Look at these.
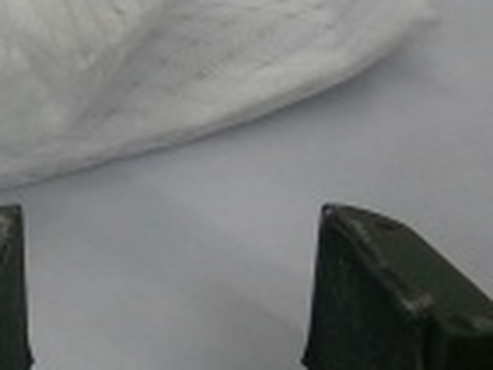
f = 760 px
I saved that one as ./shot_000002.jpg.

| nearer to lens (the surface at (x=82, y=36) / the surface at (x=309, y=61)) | the surface at (x=82, y=36) |
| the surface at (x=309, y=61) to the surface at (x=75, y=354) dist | 8 cm |
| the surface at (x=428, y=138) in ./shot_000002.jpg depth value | 15 cm |
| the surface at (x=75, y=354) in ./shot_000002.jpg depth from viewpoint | 13 cm |
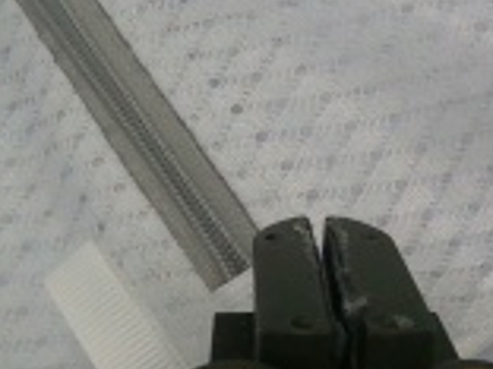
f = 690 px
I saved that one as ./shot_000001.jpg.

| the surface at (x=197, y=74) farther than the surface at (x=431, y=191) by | 2 cm |
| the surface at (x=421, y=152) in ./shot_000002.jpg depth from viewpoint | 15 cm |
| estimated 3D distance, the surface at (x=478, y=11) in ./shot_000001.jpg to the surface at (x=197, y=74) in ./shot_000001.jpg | 6 cm |
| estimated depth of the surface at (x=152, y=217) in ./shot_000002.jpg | 15 cm |
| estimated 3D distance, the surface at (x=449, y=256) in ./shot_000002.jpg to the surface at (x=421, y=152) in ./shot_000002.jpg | 2 cm |
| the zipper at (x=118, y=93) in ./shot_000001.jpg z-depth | 14 cm |
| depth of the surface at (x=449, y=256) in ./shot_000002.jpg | 14 cm |
